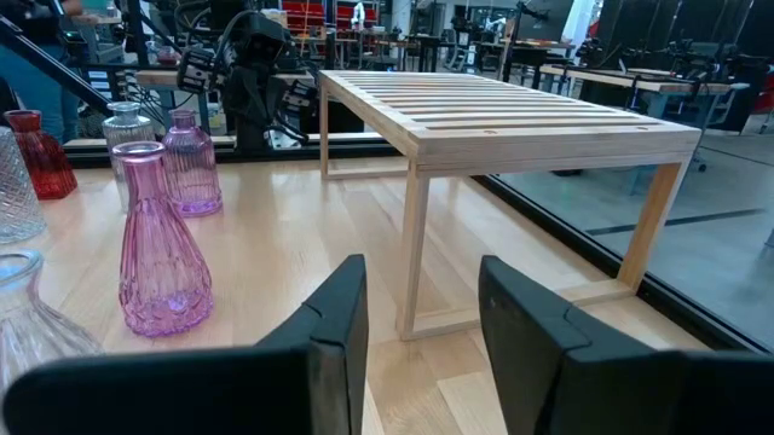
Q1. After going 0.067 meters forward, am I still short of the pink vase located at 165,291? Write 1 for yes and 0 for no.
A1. 1

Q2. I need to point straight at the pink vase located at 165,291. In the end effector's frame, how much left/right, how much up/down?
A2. 18.1 centimeters left / 10.6 centimeters down

